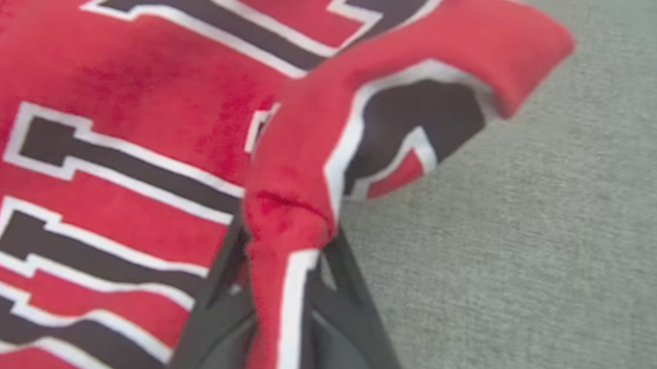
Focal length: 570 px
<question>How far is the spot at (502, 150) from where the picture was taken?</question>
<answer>It's roughly 15.2 cm from the lens.</answer>
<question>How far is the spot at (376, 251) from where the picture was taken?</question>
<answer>It's roughly 13.6 cm from the lens.</answer>
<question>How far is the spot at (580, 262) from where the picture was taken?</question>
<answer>It's roughly 13.7 cm from the lens.</answer>
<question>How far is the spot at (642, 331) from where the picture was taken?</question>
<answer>It's roughly 13.0 cm from the lens.</answer>
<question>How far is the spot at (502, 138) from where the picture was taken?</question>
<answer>It's roughly 15.4 cm from the lens.</answer>
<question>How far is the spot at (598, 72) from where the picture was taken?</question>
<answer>It's roughly 16.9 cm from the lens.</answer>
